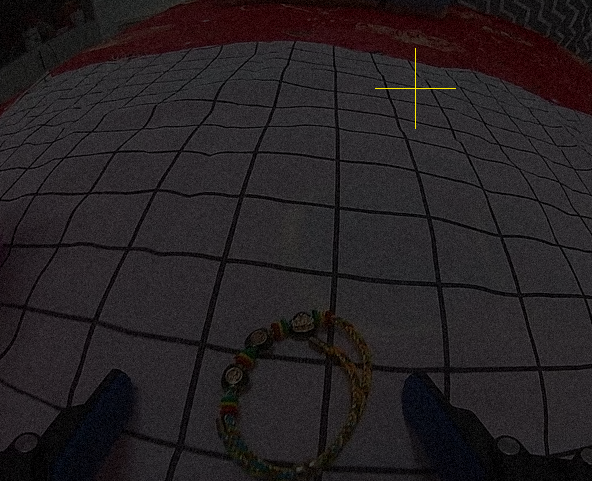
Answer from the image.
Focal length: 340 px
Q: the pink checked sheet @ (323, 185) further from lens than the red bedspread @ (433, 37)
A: no
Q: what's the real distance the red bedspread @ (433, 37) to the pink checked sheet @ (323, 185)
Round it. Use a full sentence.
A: The vector from the red bedspread @ (433, 37) to the pink checked sheet @ (323, 185) has a length of 59 cm.
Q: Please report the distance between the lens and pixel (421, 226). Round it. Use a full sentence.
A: From the viewpoint of this photo, pixel (421, 226) is 16 cm away.
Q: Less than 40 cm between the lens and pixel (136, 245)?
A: yes
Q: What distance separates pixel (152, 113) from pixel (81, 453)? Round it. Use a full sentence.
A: A straight line from pixel (152, 113) to pixel (81, 453) would be 25 cm long.
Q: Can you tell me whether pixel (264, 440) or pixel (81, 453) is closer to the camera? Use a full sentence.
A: Between pixel (81, 453) and pixel (264, 440), the nearer to the camera turns out to be pixel (81, 453).
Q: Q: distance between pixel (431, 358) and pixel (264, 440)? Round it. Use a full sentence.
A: The direct distance between pixel (431, 358) and pixel (264, 440) works out to 7 cm.
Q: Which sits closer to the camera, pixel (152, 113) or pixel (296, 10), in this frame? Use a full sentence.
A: Of pixel (152, 113) and pixel (296, 10), the lower depth value goes to pixel (152, 113).
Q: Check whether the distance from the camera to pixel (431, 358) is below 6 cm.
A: no
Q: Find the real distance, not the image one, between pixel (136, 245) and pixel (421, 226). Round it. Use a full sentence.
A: From pixel (136, 245) to pixel (421, 226) it is 14 cm.
